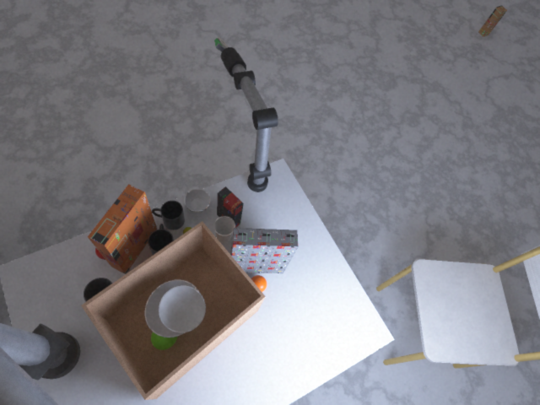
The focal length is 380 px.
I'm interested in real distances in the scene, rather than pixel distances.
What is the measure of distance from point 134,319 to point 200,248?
12.11 inches

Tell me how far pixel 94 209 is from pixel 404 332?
1.825 metres

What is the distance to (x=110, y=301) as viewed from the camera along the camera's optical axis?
111.8 cm

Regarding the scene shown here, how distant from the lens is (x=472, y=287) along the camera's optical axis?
5.595ft

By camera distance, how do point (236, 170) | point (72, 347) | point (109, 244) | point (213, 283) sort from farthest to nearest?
point (236, 170) → point (213, 283) → point (72, 347) → point (109, 244)

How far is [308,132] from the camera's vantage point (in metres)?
2.558

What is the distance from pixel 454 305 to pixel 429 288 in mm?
123

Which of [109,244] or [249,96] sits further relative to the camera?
[249,96]

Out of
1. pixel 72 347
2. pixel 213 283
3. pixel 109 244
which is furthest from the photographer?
pixel 213 283

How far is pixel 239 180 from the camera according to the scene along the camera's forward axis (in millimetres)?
1507

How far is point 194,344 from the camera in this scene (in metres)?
1.214

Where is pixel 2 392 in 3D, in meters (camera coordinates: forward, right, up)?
(0.631, -0.443, -0.316)

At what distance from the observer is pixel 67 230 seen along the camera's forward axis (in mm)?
2046

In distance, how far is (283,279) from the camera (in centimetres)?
135.0

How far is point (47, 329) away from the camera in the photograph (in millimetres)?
1037

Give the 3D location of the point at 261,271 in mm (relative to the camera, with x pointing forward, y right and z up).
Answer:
(1328, -28, -240)

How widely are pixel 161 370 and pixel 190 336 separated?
128 millimetres

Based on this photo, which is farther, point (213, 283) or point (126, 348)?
point (213, 283)

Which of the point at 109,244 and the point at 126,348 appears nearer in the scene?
the point at 109,244

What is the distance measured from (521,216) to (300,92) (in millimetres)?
1687

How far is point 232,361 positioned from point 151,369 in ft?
0.814

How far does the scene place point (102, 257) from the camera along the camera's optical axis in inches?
49.65

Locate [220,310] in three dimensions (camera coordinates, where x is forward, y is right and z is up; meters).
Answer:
(1.272, -0.165, -0.360)
